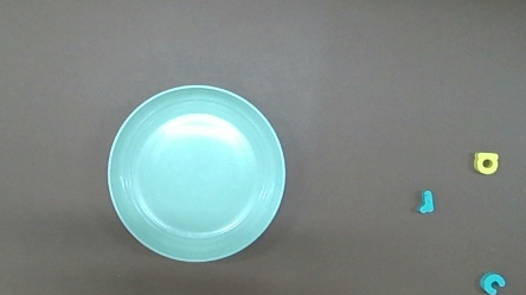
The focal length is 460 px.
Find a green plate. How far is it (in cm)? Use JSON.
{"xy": [196, 162], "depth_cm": 52.9}
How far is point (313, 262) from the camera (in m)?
0.538
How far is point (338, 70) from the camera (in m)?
0.534
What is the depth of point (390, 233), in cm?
53.7
